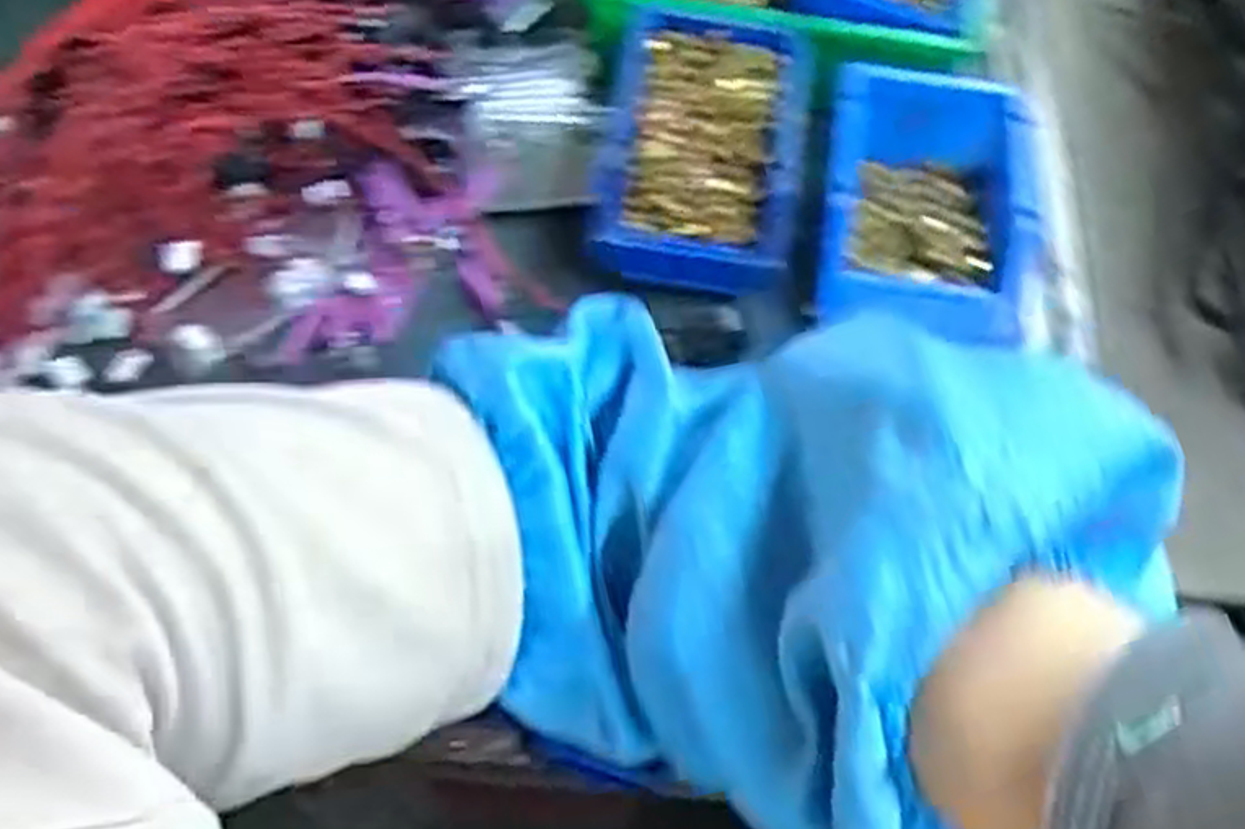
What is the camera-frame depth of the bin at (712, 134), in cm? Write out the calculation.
Edges: (721, 16), (683, 290)
True size across the view ≈ 15.8 cm
Size in pixels = sqrt((721 - 683)^2 + (290 - 16)^2) = 277 px
Focal length ≈ 1200 px
Depth = focal length * true size / size in pixels = 1200 * 15.8 / 277 = 68.4 cm
